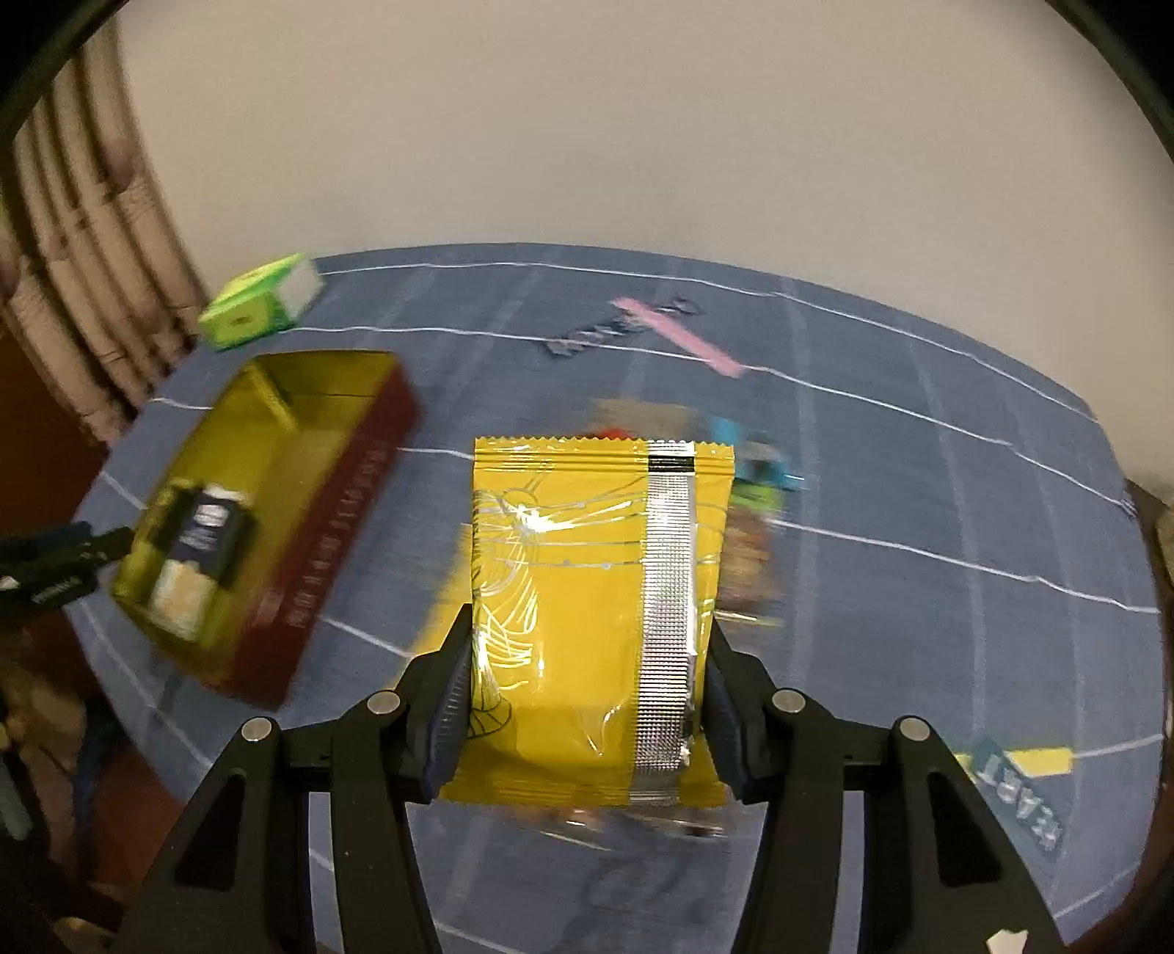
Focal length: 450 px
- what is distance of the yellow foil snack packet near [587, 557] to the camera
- approximately 10.8 centimeters
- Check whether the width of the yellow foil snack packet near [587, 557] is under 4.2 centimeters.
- no
